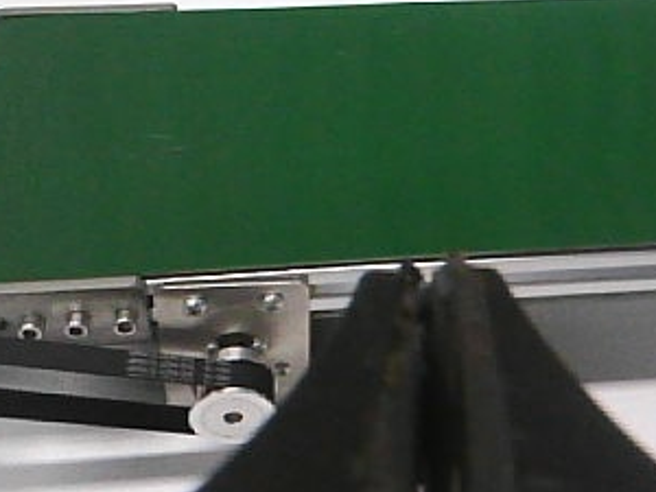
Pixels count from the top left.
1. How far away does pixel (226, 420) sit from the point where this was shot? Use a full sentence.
From where the picture was taken, pixel (226, 420) is about 36.0 centimeters away.
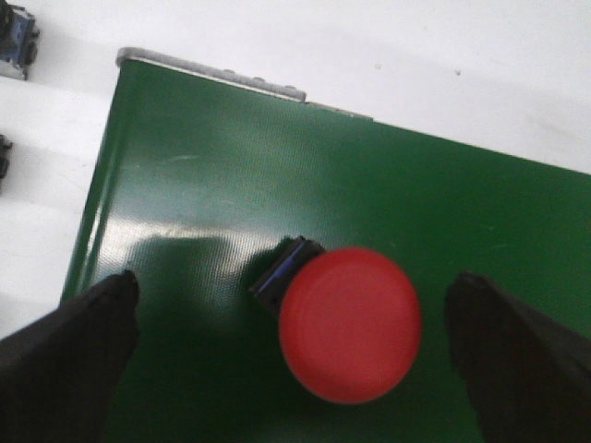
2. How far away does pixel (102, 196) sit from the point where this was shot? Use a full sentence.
From where the picture was taken, pixel (102, 196) is about 17.8 centimeters away.
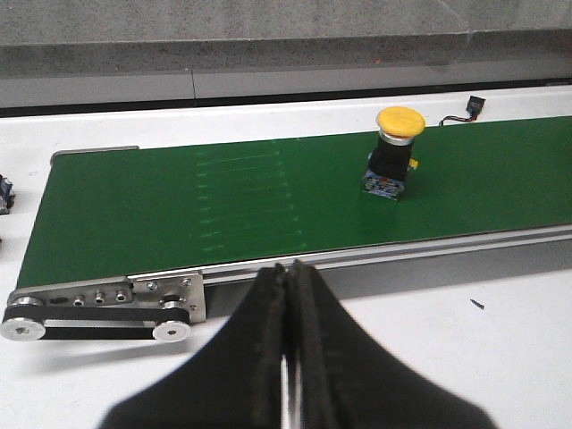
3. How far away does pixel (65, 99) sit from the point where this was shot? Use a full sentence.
From where the picture was taken, pixel (65, 99) is about 57.0 centimeters away.
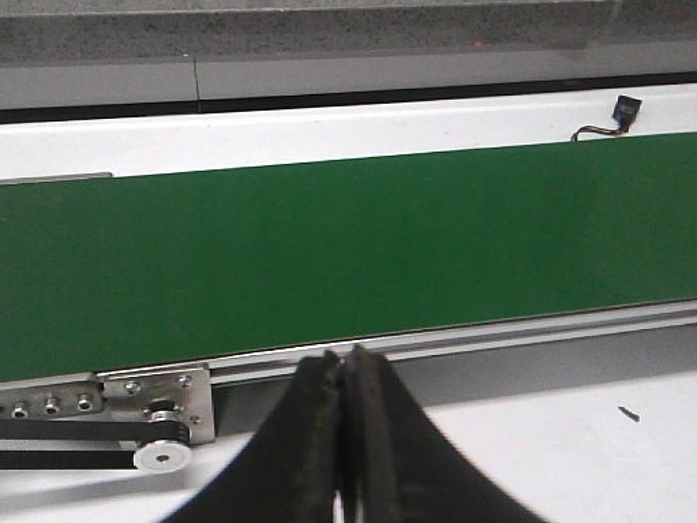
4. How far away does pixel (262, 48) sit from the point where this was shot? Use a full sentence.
From where the picture was taken, pixel (262, 48) is about 56.1 centimeters away.
